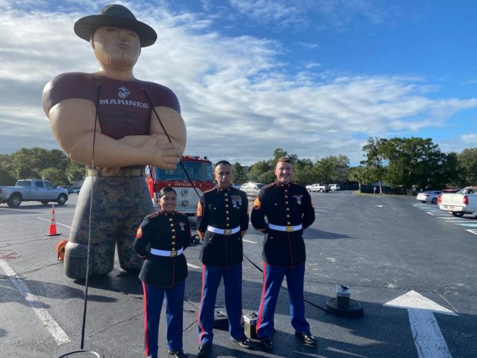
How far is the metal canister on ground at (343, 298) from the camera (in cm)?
396.1
